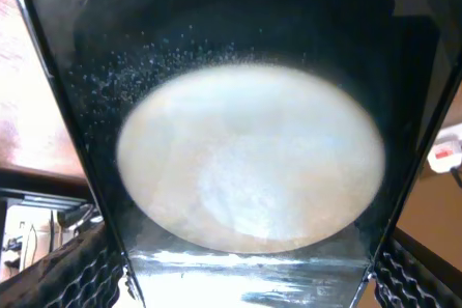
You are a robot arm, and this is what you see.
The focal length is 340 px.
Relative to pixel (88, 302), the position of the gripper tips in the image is higher.
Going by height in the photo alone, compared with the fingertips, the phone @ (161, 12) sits higher.
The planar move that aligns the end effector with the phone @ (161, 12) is 1 cm to the left and 6 cm up.
